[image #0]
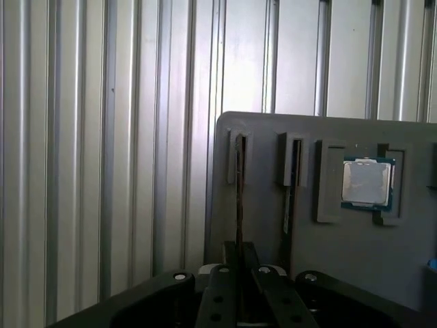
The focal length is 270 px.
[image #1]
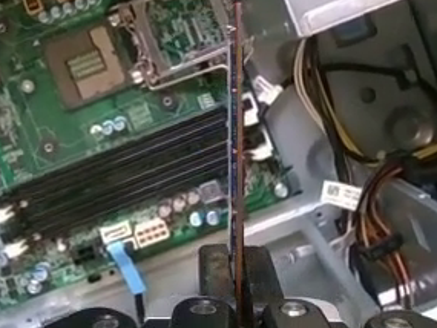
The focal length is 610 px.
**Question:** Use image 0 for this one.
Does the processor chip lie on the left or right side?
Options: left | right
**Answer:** right

